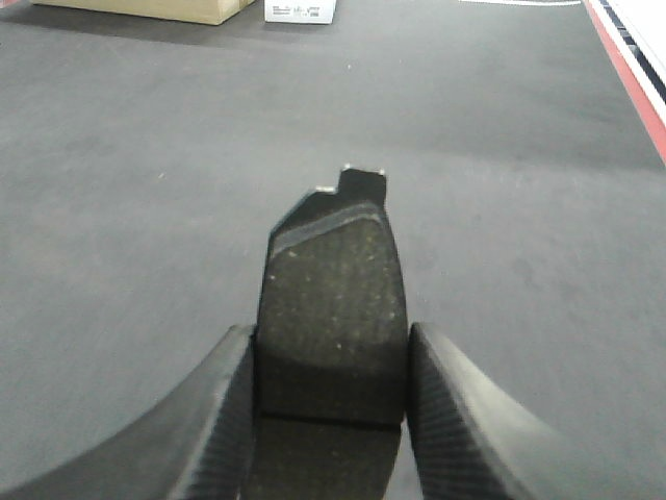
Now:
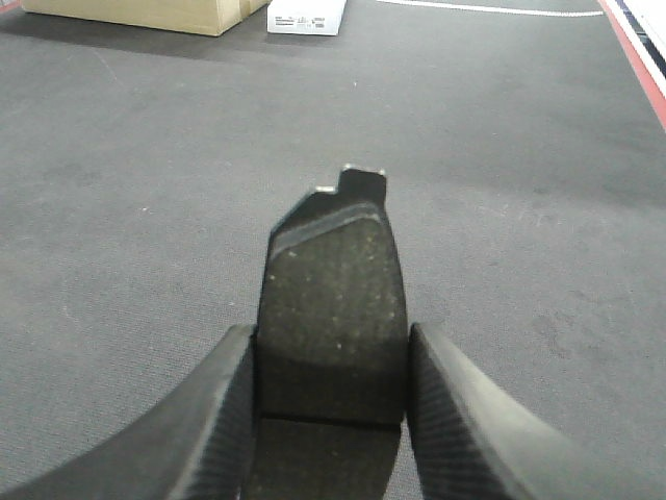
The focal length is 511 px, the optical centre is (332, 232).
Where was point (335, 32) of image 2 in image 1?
[329, 21]
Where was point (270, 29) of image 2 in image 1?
[267, 18]
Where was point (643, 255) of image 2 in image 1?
[610, 209]
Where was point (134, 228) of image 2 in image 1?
[153, 191]
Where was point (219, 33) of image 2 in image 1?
[219, 22]
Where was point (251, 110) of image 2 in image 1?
[253, 91]
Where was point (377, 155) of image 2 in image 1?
[371, 129]
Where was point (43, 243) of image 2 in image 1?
[71, 204]
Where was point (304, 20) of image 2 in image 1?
[300, 9]
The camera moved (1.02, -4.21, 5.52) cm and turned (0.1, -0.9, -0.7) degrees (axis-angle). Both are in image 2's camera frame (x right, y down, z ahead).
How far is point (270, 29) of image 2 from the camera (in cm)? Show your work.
Same point in image 1: (267, 18)
Lens distortion: small
With the camera's turn undone = (267, 18) rotated by (-0.1, 0.9, 0.7) degrees = (278, 19)
Shift in y = 19 - 29 = -10 px
Pixels from centre = 19 - 232 = -213 px
Depth = (focal length * move down - pixels from centre * move ahead) / shift = (511 * (-4.21) - (-213) * 5.52) / (-10) = (-2151.31 - (-1175.76)) / (-10) = -975.55 / (-10) = 97.6 cm
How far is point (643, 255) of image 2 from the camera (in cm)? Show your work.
Same point in image 1: (610, 209)
Lens distortion: small
With the camera's turn undone = (610, 209) rotated by (-0.1, 0.9, 0.7) degrees = (621, 213)
Shift in y = 213 - 255 = -42 px
Pixels from centre = 213 - 232 = -19 px
Depth = (focal length * move down - pixels from centre * move ahead) / shift = (511 * (-4.21) - (-19) * 5.52) / (-42) = (-2151.31 - (-104.88)) / (-42) = -2046.43 / (-42) = 48.7 cm
